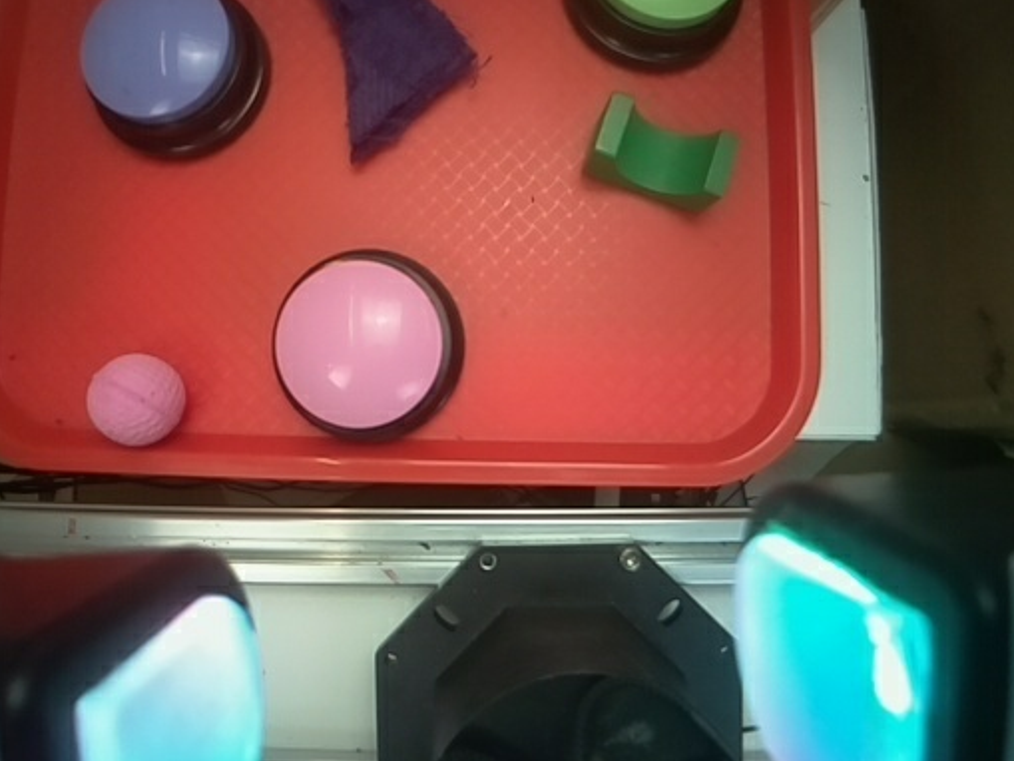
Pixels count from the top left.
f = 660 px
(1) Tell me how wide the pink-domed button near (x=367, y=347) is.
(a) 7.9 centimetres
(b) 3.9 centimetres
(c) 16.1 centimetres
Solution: (a) 7.9 centimetres
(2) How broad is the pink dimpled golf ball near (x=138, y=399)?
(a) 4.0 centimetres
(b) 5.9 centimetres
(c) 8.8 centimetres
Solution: (a) 4.0 centimetres
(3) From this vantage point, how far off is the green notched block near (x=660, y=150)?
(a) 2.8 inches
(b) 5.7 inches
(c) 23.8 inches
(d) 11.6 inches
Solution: (d) 11.6 inches
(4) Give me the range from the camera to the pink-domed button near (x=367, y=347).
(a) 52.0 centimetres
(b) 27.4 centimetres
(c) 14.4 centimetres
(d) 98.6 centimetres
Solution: (b) 27.4 centimetres
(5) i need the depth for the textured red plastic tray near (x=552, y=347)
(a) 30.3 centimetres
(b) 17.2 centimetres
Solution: (a) 30.3 centimetres
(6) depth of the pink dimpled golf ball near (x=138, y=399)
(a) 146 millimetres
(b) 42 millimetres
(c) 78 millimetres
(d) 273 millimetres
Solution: (d) 273 millimetres
